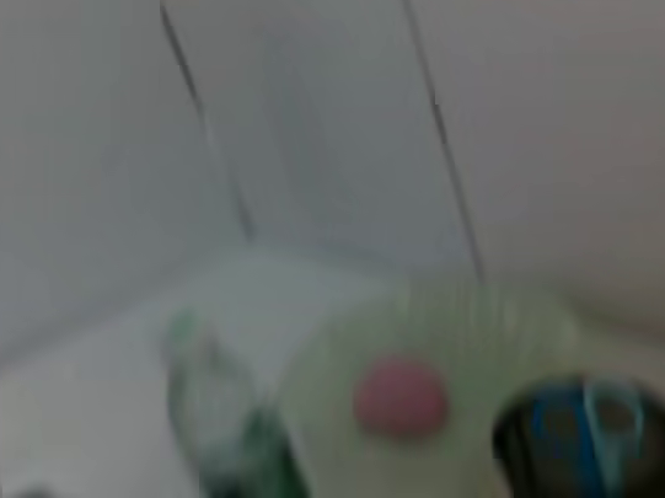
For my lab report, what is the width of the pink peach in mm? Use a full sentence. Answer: The pink peach is roughly 64 millimetres across.
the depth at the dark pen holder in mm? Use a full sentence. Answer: Relative to the camera, the dark pen holder sits at a depth of 332 millimetres.
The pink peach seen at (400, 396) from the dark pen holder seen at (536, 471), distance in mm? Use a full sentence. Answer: The real-world distance between the pink peach and the dark pen holder is approximately 176 millimetres.
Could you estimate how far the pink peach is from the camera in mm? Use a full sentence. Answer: The pink peach appears at a camera distance of 503 millimetres.
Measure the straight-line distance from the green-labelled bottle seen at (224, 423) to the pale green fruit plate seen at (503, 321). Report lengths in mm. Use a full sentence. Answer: The actual distance between the green-labelled bottle and the pale green fruit plate is close to 261 millimetres.
